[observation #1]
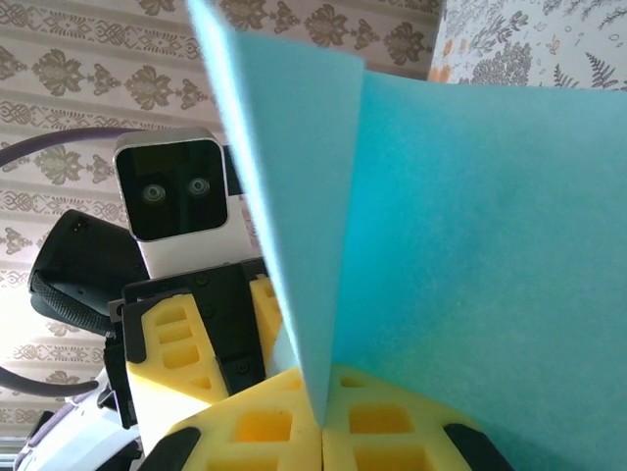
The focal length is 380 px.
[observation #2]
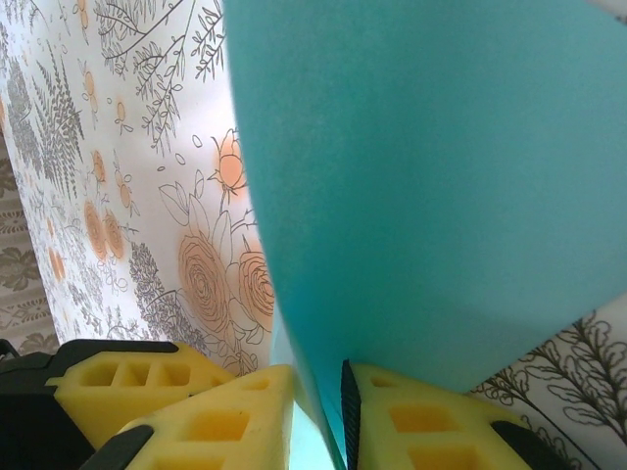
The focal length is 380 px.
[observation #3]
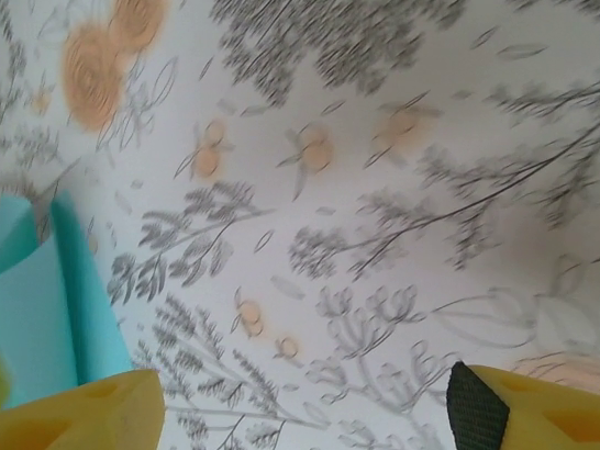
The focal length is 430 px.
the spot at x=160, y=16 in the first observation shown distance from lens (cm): 59.1
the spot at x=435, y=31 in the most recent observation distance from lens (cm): 11.3
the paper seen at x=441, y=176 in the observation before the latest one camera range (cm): 6.5
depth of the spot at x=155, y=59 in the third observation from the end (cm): 60.5
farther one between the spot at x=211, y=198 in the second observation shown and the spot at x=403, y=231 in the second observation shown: spot at x=211, y=198 in the second observation shown
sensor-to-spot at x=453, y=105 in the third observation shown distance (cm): 11.4
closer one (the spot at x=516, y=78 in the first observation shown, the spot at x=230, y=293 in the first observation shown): spot at x=230, y=293 in the first observation shown
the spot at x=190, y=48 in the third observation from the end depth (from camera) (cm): 60.9
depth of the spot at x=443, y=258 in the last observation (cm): 12.2
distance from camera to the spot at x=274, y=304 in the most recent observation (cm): 15.8
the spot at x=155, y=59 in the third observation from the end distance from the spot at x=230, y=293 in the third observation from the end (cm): 57.0
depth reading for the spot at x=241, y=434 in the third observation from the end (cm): 6.8
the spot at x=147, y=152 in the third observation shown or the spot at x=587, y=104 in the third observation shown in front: spot at x=587, y=104 in the third observation shown
